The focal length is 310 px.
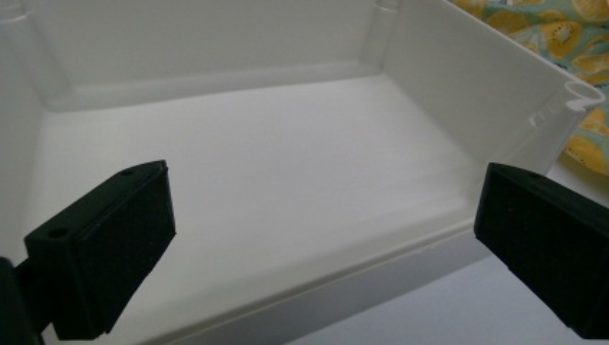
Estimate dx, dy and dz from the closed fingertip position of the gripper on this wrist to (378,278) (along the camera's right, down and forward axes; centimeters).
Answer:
(2.9, 4.9, 5.1)

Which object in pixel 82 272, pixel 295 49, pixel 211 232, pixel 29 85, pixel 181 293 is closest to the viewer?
pixel 82 272

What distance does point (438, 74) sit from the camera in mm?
243

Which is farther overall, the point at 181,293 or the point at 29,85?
the point at 29,85

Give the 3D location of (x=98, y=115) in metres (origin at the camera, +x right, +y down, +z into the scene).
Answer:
(-0.142, -0.039, 0.214)

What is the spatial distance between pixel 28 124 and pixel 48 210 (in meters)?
0.06

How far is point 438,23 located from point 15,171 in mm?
288

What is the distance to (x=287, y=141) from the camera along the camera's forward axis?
224 millimetres

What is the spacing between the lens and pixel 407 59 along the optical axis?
27.0 centimetres

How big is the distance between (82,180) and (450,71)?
0.846ft

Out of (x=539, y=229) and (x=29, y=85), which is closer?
(x=539, y=229)

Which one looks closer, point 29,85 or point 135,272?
point 135,272

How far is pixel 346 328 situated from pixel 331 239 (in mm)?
47

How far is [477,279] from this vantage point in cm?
17.2

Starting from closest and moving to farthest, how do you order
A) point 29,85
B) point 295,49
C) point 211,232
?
point 211,232 → point 29,85 → point 295,49

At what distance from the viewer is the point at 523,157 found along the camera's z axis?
0.17 metres

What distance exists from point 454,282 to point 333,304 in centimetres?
7.0

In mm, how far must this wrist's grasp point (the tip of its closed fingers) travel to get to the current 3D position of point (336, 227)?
74

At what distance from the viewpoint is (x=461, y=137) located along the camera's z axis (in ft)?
0.77

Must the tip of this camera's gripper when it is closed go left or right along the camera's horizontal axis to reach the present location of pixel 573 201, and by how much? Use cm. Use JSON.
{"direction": "right", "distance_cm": 5.0}

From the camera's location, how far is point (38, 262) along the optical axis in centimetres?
5.5

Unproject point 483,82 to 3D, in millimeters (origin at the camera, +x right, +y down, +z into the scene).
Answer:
(124, -61, 212)

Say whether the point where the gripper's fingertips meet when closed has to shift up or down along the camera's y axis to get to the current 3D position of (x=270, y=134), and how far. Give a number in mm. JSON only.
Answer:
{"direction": "up", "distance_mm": 34}

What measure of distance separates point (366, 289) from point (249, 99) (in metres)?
0.17

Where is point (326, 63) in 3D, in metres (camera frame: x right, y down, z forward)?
(0.023, -0.103, 0.295)

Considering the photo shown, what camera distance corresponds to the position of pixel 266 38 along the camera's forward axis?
0.26 meters

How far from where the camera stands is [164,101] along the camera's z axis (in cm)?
23.5
